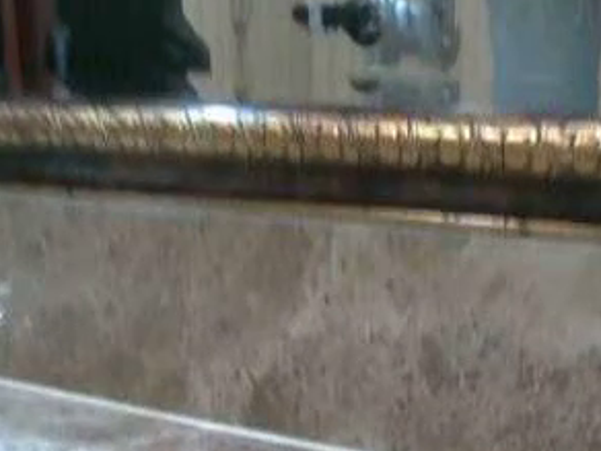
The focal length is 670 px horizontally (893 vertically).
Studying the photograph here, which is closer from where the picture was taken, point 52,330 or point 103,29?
point 52,330

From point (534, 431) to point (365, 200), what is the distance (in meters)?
0.154

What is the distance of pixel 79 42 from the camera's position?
165.2cm

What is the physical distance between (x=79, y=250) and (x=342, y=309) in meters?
0.221

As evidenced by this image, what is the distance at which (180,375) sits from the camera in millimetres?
520

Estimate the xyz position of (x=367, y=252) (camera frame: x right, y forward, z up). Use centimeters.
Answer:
(4.5, 44.0, -1.4)

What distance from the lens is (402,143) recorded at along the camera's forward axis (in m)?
0.408

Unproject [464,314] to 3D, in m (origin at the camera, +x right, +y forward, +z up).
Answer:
(0.104, 0.413, -0.042)

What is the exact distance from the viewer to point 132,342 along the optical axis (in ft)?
1.763

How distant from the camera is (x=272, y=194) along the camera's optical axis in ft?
1.533

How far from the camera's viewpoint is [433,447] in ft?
1.418

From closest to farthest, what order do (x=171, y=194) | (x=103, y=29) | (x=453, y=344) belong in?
(x=453, y=344)
(x=171, y=194)
(x=103, y=29)

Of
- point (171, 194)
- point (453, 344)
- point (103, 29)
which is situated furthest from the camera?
point (103, 29)

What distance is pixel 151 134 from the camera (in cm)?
49.3

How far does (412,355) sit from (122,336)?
234 millimetres

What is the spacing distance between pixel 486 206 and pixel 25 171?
364 mm

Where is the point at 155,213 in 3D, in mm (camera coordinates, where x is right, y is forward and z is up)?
(-103, 515, 6)

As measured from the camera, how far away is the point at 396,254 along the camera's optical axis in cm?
43.1

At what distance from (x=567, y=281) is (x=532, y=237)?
2.8 centimetres

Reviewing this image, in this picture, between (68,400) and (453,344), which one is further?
(68,400)

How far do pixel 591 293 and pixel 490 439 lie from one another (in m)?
0.097

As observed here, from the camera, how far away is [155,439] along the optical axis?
0.505 meters

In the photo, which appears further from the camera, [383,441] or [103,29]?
[103,29]
